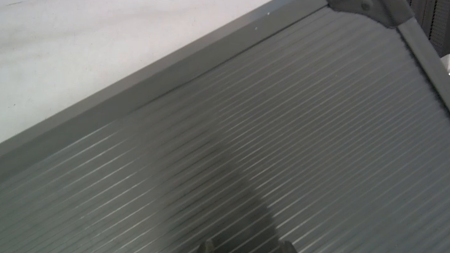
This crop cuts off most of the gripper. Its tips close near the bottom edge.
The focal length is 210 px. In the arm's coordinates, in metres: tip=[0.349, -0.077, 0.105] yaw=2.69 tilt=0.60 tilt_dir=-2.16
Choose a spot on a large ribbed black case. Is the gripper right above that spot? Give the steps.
Large ribbed black case: at (302, 130)
Where the gripper would land: (234, 246)
Error right in the image ~ 0.036 m
Error up in the image ~ 0.051 m
Image right, in the arm's axes = (cos(yaw), sin(yaw)) = (cos(2.69), sin(2.69)) = (-0.900, 0.436)
Image up, in the arm's axes = (-sin(yaw), cos(yaw)) = (-0.436, -0.900)
Move = error right * image right + error up * image up = 0.036 * (-0.900, 0.436) + 0.051 * (-0.436, -0.900) = (-0.055, -0.030) m
Target = tip + move = (0.349, -0.077) + (-0.055, -0.030) = (0.294, -0.107) m
Distance to move = sqrt((-0.055)**2 + (-0.030)**2) = 0.063 m
Lined up (within 0.02 m)? 0.063 >= 0.02, so no
